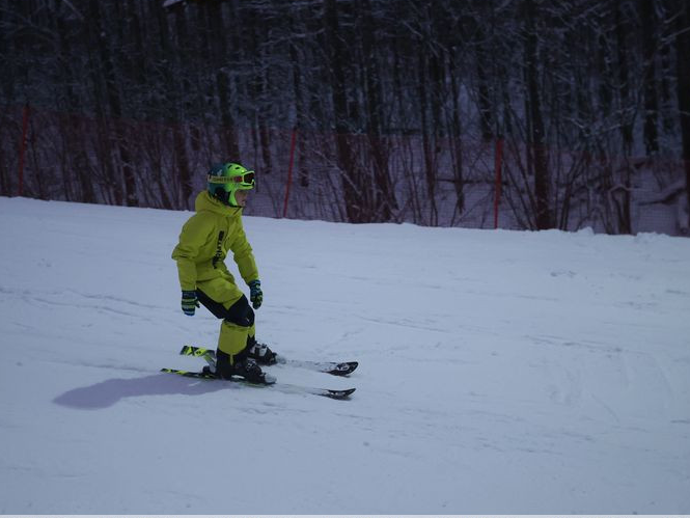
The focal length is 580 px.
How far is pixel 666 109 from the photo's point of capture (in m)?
20.7

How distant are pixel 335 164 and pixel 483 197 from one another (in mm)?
3099

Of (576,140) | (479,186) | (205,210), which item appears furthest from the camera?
(576,140)

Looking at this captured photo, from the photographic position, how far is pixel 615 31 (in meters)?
23.2

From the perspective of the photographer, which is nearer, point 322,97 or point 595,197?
point 595,197

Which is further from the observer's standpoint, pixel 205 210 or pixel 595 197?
pixel 595 197

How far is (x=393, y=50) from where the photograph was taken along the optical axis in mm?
22323

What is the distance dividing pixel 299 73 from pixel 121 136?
910 cm

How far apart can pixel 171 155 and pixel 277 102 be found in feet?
27.4

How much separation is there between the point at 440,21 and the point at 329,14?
8.22 m

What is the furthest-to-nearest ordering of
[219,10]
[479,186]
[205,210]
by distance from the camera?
1. [219,10]
2. [479,186]
3. [205,210]

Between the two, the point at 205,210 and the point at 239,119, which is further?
the point at 239,119

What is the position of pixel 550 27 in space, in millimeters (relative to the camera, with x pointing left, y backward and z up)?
(-6214, -17874, 7039)

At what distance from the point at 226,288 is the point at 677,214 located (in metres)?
14.1

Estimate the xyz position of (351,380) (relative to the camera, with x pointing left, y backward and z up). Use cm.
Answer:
(-5, -487, -102)

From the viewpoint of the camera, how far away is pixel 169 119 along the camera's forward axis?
18.7 meters

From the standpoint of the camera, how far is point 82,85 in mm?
22982

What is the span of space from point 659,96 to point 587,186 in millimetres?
12053

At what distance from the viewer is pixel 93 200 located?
45.0ft

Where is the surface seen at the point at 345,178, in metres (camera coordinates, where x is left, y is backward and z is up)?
(0.01, -12.10, 1.70)

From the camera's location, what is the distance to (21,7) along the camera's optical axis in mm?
27823

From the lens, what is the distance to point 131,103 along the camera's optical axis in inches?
835

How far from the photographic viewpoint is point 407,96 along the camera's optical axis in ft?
71.3
